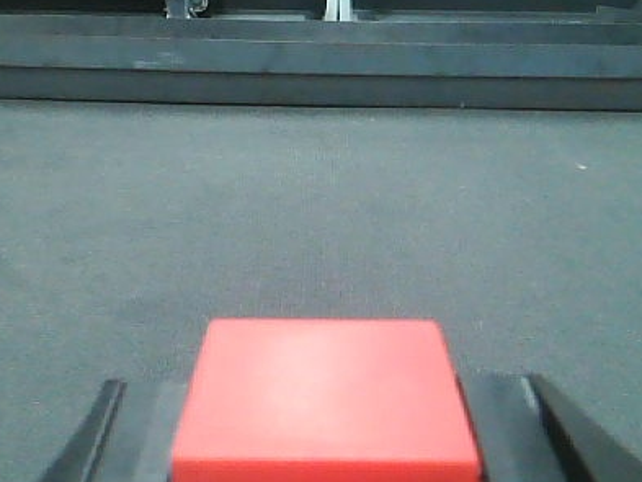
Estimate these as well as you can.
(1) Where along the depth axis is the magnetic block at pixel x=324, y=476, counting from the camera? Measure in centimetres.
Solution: The depth is 8.8 cm.
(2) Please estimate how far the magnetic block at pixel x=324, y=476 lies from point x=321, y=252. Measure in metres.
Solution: 0.555 m
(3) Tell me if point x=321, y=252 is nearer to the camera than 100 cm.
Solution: Yes.
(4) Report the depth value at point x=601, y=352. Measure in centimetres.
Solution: It's roughly 52.6 cm from the lens.
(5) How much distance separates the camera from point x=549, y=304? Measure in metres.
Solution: 0.576 m or so.
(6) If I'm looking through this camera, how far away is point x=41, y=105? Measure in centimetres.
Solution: It's about 94.0 cm away.
